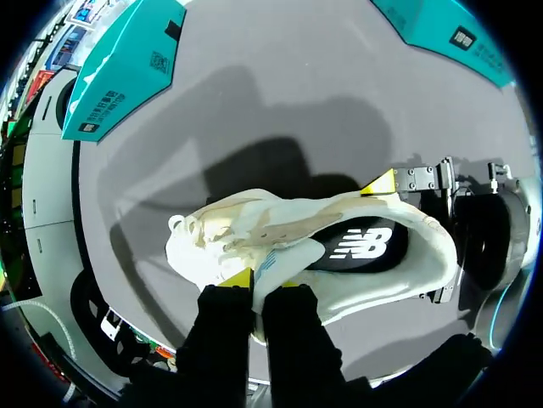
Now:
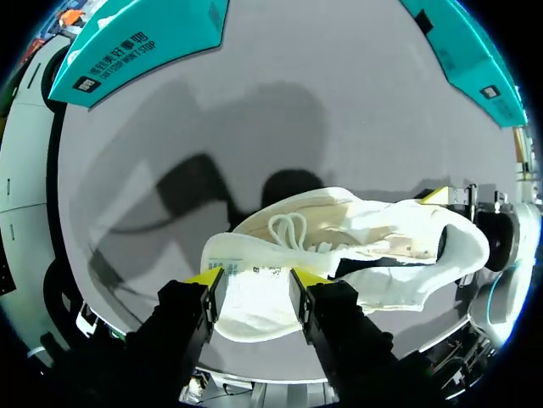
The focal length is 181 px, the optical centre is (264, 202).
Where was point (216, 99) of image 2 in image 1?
[170, 129]
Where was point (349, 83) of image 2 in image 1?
[268, 85]
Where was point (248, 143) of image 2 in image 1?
[190, 161]
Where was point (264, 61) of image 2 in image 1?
[199, 89]
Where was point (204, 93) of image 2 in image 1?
[164, 126]
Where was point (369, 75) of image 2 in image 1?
[292, 68]
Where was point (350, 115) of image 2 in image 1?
[269, 116]
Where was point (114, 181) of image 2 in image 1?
[117, 199]
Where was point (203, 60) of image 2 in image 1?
[162, 98]
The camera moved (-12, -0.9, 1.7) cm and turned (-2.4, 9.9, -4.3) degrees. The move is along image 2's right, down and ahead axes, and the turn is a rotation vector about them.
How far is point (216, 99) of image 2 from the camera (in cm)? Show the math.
Same point in image 1: (170, 129)
Lens distortion: too large to triangulate
Estimated depth: about 19.3 cm
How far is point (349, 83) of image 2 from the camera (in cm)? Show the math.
Same point in image 1: (268, 85)
Lens distortion: too large to triangulate
Estimated depth: about 16.7 cm
